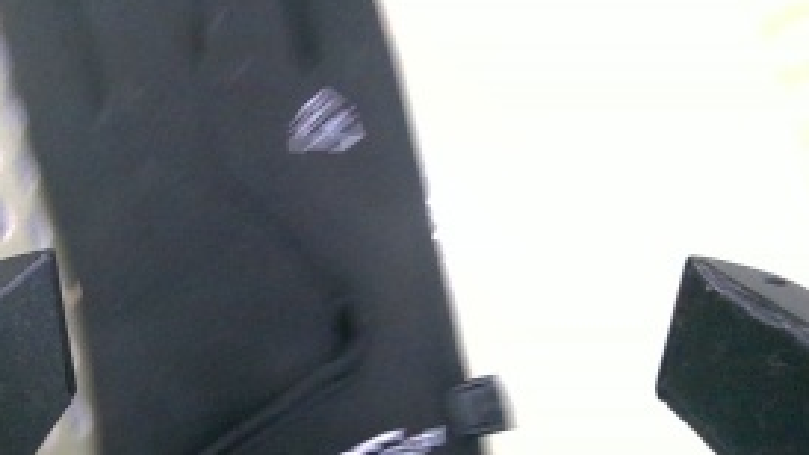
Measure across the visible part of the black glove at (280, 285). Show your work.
True span ~ 8.3 cm
Opposite edges: (87, 330), (432, 250)
Span in the image = sqrt((432 - 87)**2 + (330 - 250)**2) = 354 px
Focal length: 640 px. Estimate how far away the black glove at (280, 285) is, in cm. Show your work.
Depth = focal length * true span / span in the image = 640 * 8.3 / 354 = 15.0 cm
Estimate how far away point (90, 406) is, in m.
0.148
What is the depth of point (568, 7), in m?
0.185
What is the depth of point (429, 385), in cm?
15.0
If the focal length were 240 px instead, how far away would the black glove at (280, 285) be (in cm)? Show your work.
Depth = focal length * true span / span in the image = 240 * 8.3 / 354 = 5.6 cm
